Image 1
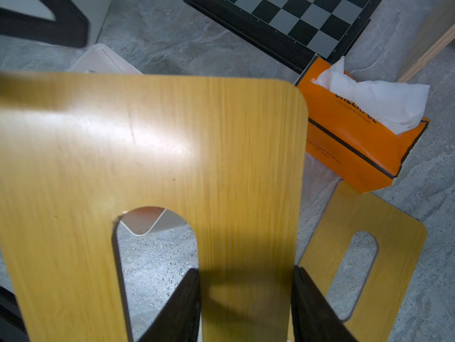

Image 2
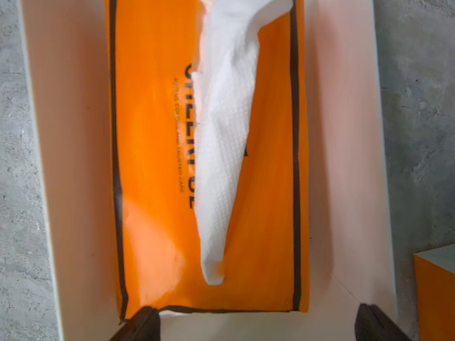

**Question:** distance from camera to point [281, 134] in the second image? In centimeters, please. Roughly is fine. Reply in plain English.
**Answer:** About 13 centimetres.

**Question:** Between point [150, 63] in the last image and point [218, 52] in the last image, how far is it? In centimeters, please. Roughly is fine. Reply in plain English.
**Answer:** The distance is about 4 centimetres.

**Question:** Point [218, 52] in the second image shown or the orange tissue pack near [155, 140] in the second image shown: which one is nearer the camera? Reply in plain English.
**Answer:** Point [218, 52] in the second image shown is in front.

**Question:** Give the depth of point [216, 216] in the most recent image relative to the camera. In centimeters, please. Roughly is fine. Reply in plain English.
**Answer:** Maybe 11 centimetres.

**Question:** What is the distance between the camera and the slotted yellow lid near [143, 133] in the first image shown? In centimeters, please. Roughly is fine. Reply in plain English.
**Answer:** 8 centimetres, roughly.

